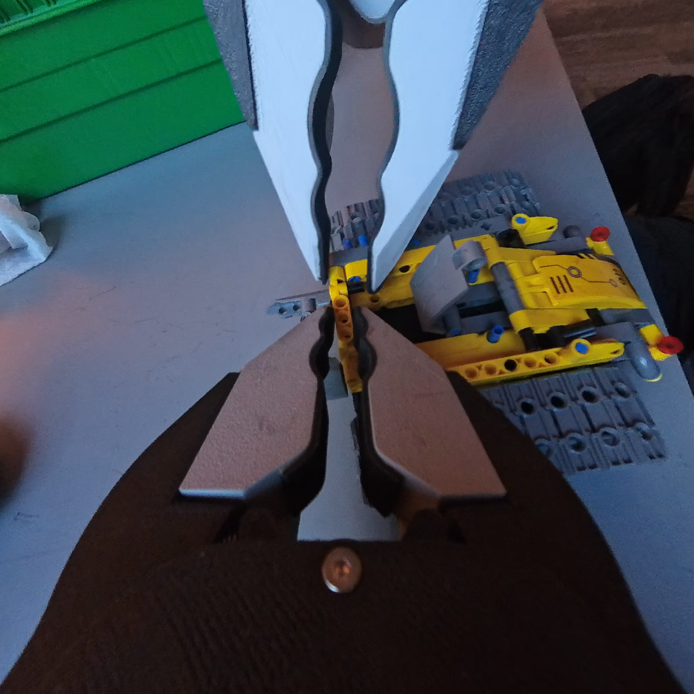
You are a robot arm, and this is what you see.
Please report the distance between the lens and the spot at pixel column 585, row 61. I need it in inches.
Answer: 47.2 inches
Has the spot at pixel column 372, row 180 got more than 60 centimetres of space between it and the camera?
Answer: no
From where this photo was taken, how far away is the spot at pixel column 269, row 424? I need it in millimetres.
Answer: 79 millimetres
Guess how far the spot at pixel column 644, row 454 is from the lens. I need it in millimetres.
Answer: 121 millimetres
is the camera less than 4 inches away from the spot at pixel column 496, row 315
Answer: no
